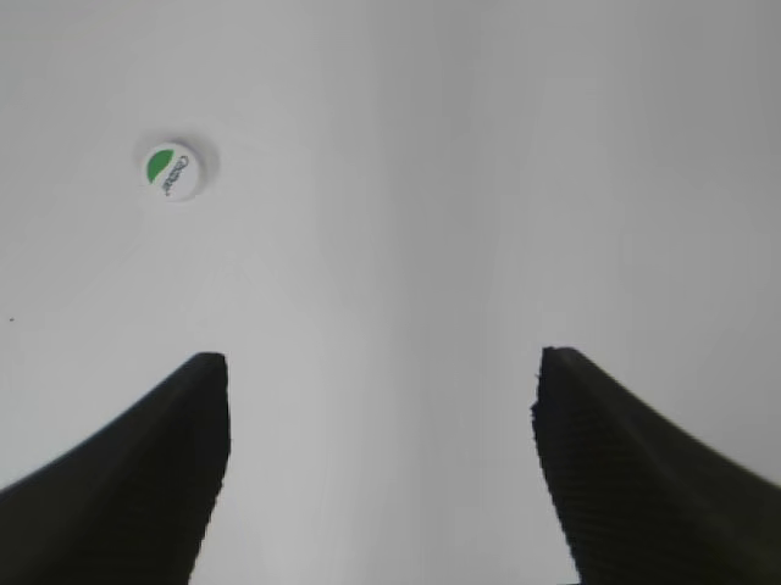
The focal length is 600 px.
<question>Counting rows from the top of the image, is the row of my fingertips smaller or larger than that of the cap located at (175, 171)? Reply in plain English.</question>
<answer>The row number is larger for the fingertips.</answer>
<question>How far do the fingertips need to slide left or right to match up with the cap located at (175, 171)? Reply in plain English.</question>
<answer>Compared with the fingertips, the cap located at (175, 171) sits off to the side by 4.2 in to the left.</answer>
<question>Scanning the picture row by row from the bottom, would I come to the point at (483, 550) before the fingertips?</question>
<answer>Yes.</answer>
